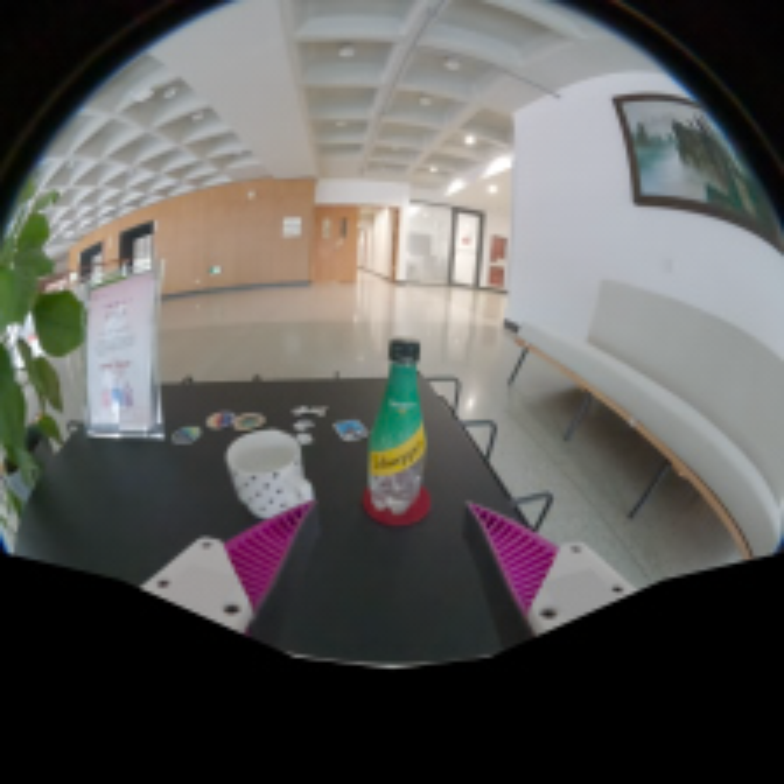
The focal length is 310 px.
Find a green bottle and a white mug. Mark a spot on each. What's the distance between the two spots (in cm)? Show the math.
Green bottle: at (397, 446), depth ≈ 30.6 cm
White mug: at (274, 477), depth ≈ 30.2 cm
Gap in the image plane ≈ 13.6 cm
Depth gap = 30.6 − 30.2 = 0.4 cm
Total distance = √(gap in the image plane² + depth gap²) = √(13.6² + 0.4²) = 13.6 cm
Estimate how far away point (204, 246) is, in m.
5.860
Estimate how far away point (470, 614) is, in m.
0.234
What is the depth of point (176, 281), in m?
5.993
